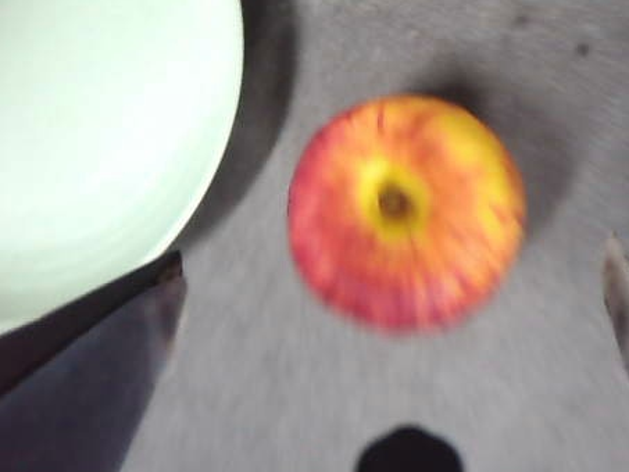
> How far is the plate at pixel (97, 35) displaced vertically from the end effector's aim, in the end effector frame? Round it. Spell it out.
up one inch
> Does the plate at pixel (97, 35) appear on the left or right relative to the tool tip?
left
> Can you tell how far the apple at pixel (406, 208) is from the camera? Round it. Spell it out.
seven inches
